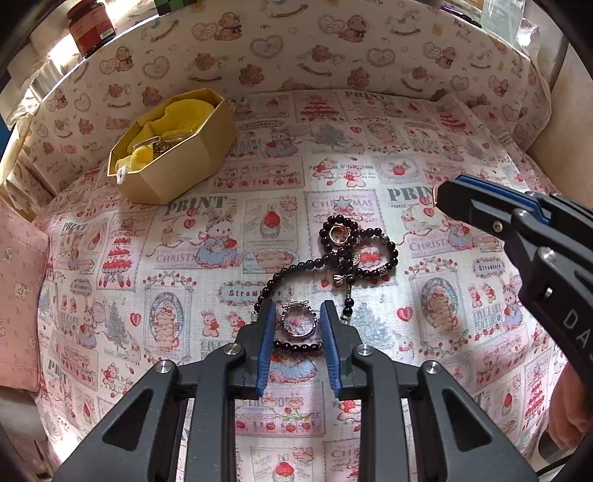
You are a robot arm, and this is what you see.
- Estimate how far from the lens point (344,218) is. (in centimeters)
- 14.8 cm from the camera.
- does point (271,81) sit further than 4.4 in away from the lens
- yes
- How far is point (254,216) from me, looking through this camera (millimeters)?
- Depth: 155 mm.
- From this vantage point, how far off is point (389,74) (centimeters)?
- Close to 21.0 cm.
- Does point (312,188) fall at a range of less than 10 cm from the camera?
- no
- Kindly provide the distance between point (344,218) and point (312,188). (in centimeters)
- I'd say 3.6 cm.
